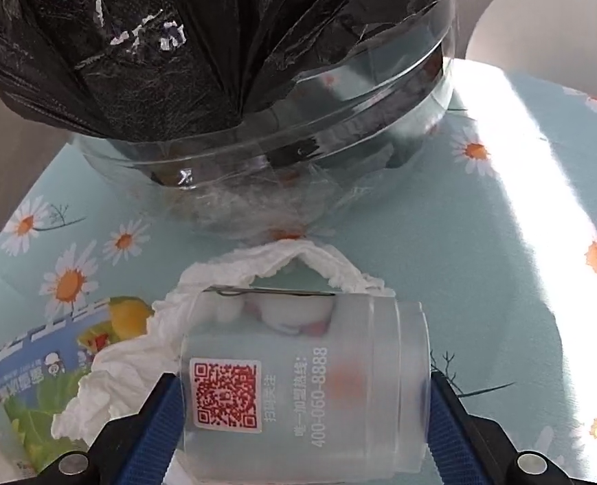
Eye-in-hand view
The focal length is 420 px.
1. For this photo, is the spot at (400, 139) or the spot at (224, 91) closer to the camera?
The spot at (224, 91) is nearer.
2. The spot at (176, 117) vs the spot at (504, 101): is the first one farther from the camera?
no
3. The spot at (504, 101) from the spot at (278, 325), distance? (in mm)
It comes to 244 mm.
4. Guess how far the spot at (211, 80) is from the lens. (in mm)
It's about 122 mm away.
